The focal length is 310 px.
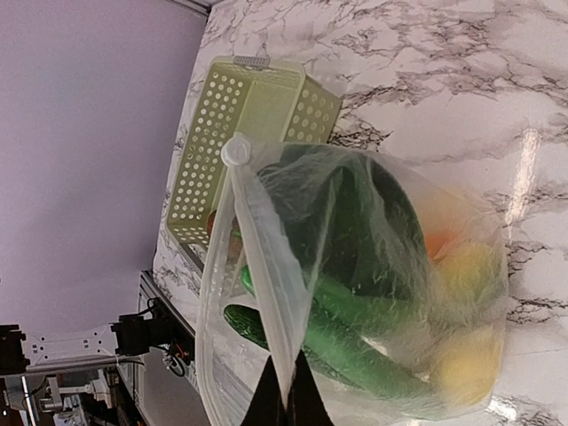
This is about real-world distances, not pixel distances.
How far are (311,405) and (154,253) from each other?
2.679 feet

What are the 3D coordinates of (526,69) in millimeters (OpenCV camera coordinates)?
(236, -133, 200)

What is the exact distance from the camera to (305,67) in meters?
0.399

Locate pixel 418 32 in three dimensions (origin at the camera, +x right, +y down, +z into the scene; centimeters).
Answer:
(16.0, -20.1, 28.1)

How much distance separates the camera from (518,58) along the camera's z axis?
20.5cm

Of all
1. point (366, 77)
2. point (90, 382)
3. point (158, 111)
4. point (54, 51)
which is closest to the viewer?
point (366, 77)

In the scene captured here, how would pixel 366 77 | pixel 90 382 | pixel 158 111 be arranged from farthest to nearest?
pixel 90 382
pixel 158 111
pixel 366 77

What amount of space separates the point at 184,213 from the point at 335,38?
36.5cm

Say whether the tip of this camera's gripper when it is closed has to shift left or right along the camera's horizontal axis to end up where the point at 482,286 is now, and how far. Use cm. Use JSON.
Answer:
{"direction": "right", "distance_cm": 17.0}

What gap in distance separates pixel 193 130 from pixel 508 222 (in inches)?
16.97

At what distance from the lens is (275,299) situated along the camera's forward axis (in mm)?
88

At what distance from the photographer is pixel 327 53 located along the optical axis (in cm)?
37.4

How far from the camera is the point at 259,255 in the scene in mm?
94

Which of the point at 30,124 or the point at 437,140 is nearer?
the point at 437,140

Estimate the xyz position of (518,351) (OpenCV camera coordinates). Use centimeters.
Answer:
(22.0, 12.9, 19.7)

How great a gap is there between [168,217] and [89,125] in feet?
1.118

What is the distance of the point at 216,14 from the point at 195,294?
2.023ft

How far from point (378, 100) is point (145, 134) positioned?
0.585 m

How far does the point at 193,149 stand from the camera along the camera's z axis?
0.470m

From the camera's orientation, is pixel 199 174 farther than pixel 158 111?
No

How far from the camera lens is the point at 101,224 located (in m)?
0.678

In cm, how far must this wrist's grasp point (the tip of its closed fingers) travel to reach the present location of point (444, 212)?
22.2

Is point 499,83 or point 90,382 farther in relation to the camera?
point 90,382

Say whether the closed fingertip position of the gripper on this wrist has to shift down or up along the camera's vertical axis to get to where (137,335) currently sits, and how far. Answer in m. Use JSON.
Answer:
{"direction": "down", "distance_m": 0.204}

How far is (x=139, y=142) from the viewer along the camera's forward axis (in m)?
0.694

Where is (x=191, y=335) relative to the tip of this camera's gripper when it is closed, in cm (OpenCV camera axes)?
(-17.6, 20.4, 48.2)

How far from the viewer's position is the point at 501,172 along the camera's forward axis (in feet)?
0.738
